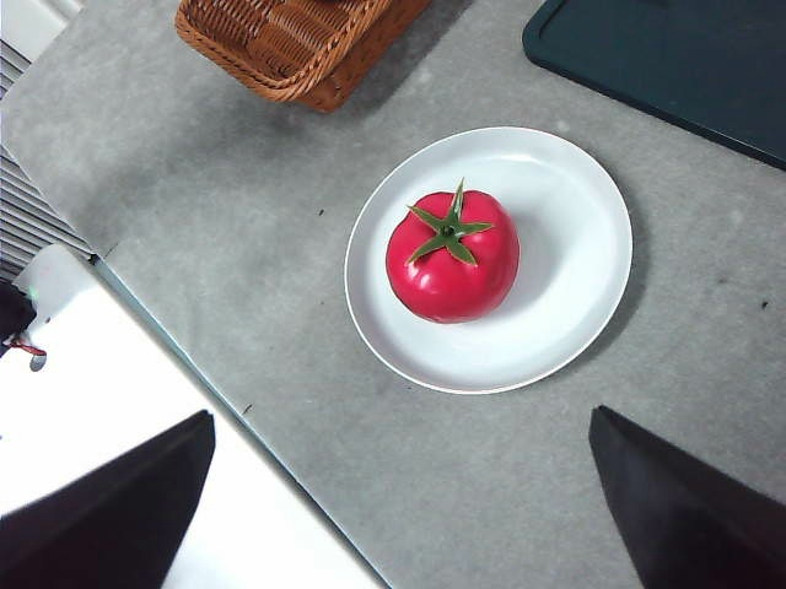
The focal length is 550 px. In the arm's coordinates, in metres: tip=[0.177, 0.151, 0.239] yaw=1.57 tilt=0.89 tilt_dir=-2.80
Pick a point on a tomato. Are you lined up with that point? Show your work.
Tomato: at (451, 260)
Going straight down, the gripper lands at: (550, 507)
Gap right in the image ≈ -0.030 m
Gap up in the image ≈ 0.123 m
Image right, in the arm's axes = (cos(yaw), sin(yaw)) = (cos(1.57), sin(1.57)) = (0.001, 1.000)
Image up, in the arm's axes = (-sin(yaw), cos(yaw)) = (-1.000, 0.001)
Move = gap right * image right + gap up * image up = -0.030 * (0.001, 1.000) + 0.123 * (-1.000, 0.001) = (-0.123, -0.030) m
Target = tip + move = (0.177, 0.151) + (-0.123, -0.030) = (0.054, 0.121) m
Length of the move = sqrt((-0.123)^2 + (-0.030)^2) = 0.127 m
Lined up (within 0.02 m)? 0.127 >= 0.02, so no
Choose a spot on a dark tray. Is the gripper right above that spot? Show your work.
Dark tray: at (700, 64)
Going straight down, the gripper lands at: (550, 507)
Gap right in the image ≈ 0.126 m
Gap up in the image ≈ 0.264 m
Image right, in the arm's axes = (cos(yaw), sin(yaw)) = (cos(1.57), sin(1.57)) = (0.001, 1.000)
Image up, in the arm's axes = (-sin(yaw), cos(yaw)) = (-1.000, 0.001)
Move = gap right * image right + gap up * image up = 0.126 * (0.001, 1.000) + 0.264 * (-1.000, 0.001) = (-0.264, 0.126) m
Target = tip + move = (0.177, 0.151) + (-0.264, 0.126) = (-0.087, 0.277) m
Length of the move = sqrt((-0.264)^2 + 0.126^2) = 0.293 m
Lined up (within 0.02 m)? 0.293 >= 0.02, so no
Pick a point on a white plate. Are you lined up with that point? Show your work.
White plate: at (563, 201)
Going straight down, the gripper lands at: (550, 507)
Gap right in the image ≈ 0.030 m
Gap up in the image ≈ 0.185 m
Image right, in the arm's axes = (cos(yaw), sin(yaw)) = (cos(1.57), sin(1.57)) = (0.001, 1.000)
Image up, in the arm's axes = (-sin(yaw), cos(yaw)) = (-1.000, 0.001)
Move = gap right * image right + gap up * image up = 0.030 * (0.001, 1.000) + 0.185 * (-1.000, 0.001) = (-0.185, 0.030) m
Target = tip + move = (0.177, 0.151) + (-0.185, 0.030) = (-0.008, 0.181) m
Length of the move = sqrt((-0.185)^2 + 0.030^2) = 0.187 m
Lined up (within 0.02 m)? 0.187 >= 0.02, so no
